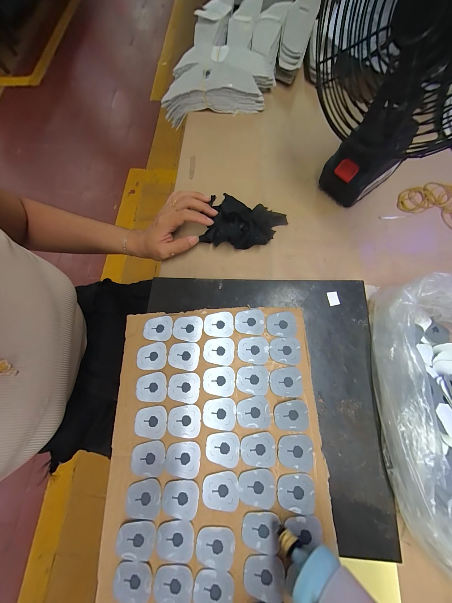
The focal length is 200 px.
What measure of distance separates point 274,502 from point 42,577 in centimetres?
126.2

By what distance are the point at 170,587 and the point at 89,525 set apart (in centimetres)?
110.2

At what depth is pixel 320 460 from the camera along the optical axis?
0.750 ft

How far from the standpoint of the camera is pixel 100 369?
339mm

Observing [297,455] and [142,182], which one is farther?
[142,182]

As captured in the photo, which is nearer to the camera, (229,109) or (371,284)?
(371,284)

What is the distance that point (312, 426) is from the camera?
0.777 ft

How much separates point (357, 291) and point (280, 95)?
447mm

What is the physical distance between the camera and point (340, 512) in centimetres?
21.6

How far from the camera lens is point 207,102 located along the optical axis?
401 mm

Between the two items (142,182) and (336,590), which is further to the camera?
(142,182)

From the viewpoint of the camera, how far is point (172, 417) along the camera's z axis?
0.248 m

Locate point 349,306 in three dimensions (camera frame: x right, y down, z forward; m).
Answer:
(0.169, 0.007, 0.274)

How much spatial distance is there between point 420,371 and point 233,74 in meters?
0.592

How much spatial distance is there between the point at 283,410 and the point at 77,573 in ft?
4.376

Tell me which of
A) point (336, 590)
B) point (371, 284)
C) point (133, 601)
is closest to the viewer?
point (336, 590)

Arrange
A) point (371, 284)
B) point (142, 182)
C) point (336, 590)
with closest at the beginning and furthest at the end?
point (336, 590)
point (371, 284)
point (142, 182)

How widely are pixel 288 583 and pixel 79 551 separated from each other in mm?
1229

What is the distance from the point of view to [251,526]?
0.216 meters

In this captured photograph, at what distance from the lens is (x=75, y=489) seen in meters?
0.935

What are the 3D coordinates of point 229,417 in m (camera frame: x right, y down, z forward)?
(0.004, 0.136, 0.243)

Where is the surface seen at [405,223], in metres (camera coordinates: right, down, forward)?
(0.298, -0.129, 0.326)

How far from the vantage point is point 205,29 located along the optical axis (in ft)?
1.395
